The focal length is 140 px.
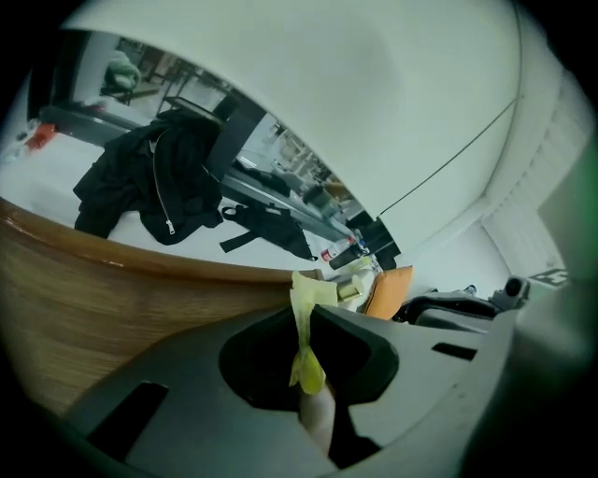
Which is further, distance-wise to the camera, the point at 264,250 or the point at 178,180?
the point at 264,250

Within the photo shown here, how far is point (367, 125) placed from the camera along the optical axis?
0.357 m

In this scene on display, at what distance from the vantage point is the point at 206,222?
0.386 metres

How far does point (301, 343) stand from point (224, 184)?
0.577m

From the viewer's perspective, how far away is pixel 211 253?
0.371 m

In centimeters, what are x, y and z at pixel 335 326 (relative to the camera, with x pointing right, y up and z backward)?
(2.0, -5.1, -7.1)

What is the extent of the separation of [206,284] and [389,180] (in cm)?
76.8

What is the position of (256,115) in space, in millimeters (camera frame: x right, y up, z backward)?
(-123, 332, -303)

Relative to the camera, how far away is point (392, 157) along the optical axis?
0.481m

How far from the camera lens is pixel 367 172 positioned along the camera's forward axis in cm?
51.9

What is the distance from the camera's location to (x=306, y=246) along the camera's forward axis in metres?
0.692

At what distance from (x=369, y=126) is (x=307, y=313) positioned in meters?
0.537

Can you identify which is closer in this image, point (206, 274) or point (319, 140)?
point (206, 274)

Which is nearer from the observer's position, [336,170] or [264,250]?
[336,170]

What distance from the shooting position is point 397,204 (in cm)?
78.3

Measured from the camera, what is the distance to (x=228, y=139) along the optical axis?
332mm

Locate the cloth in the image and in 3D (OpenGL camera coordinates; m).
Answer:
[304,321], at (0.002, -0.063, -0.095)

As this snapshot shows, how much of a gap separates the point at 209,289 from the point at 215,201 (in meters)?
0.442
